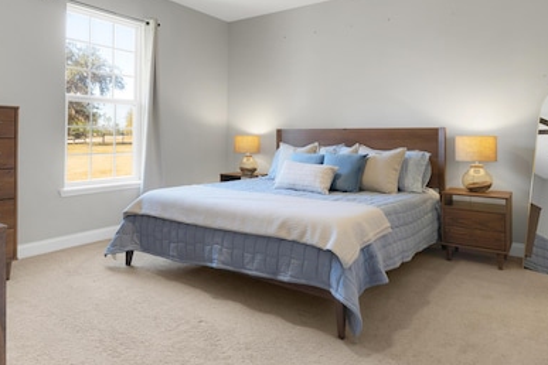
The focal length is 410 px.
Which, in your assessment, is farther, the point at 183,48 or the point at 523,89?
the point at 183,48

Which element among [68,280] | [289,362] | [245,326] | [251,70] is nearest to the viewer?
[289,362]

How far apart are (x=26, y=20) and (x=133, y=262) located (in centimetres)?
236

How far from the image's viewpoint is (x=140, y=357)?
6.85ft

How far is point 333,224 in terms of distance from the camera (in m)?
2.35

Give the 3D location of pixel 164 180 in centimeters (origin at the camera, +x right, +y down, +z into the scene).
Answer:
(-132, -4, 493)

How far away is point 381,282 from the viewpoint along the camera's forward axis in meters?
2.51

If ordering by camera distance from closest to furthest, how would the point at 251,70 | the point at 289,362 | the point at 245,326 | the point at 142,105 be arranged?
the point at 289,362, the point at 245,326, the point at 142,105, the point at 251,70

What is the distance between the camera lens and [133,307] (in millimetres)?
2665

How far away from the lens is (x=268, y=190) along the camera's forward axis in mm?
3652

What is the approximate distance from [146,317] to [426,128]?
316cm

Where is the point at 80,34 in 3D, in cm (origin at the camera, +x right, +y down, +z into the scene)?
(-196, -150, 403)

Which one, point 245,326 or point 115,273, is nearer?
point 245,326

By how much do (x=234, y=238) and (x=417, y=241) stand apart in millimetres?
1497

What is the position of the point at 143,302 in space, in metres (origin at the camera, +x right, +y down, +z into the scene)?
(-0.86, 0.78, 2.75)

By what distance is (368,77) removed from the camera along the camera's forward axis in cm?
452

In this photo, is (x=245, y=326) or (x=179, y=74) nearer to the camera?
(x=245, y=326)

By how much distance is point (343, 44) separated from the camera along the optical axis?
15.3ft

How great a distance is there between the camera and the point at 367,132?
14.6 ft

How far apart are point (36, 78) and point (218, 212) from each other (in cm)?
232

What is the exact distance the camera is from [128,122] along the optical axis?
4605 mm

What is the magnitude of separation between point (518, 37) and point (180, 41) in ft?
12.1

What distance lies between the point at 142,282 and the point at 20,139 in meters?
1.78
